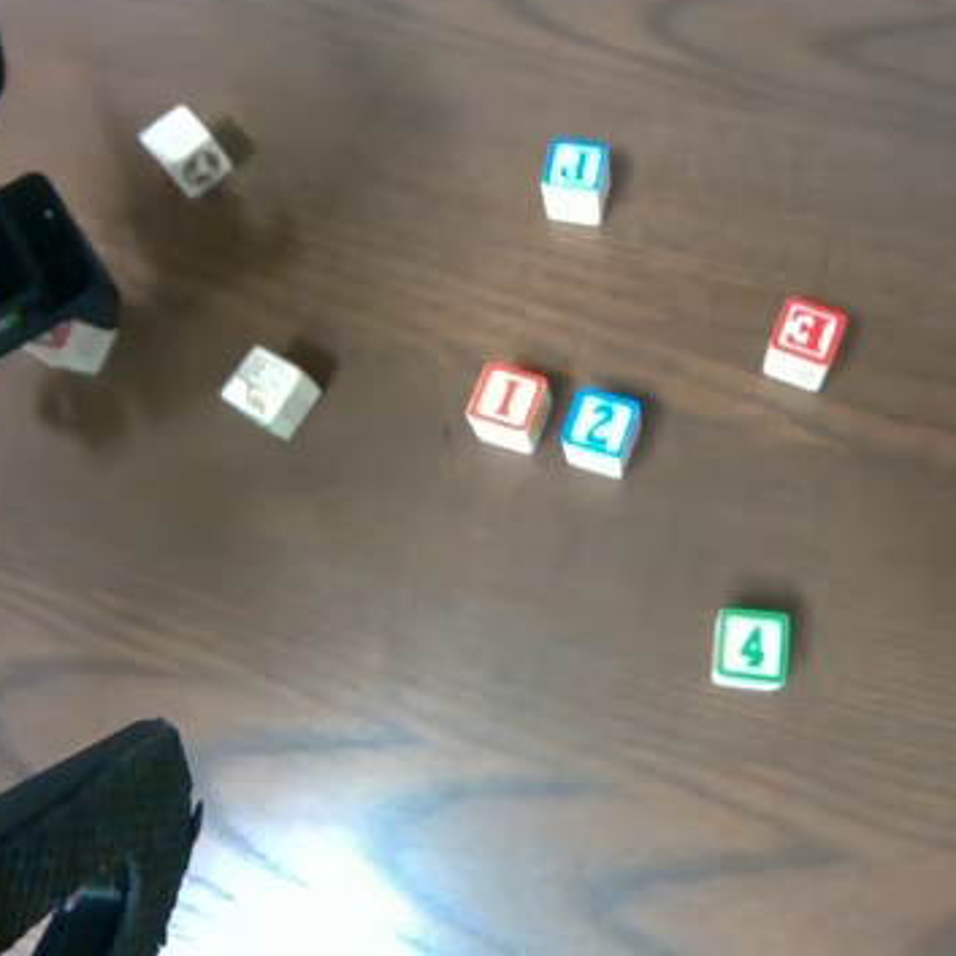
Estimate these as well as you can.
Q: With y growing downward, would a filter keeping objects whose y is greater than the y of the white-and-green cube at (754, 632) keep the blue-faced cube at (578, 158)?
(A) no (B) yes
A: A
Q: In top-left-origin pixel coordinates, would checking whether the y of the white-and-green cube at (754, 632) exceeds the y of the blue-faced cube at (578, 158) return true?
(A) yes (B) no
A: A
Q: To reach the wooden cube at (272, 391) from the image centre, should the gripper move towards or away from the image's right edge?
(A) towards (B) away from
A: B
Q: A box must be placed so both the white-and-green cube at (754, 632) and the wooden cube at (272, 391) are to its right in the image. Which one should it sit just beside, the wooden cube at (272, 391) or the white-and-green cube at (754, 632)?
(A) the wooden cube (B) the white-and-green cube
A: A
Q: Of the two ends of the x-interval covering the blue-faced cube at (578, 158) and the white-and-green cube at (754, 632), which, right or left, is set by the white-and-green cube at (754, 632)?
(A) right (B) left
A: A
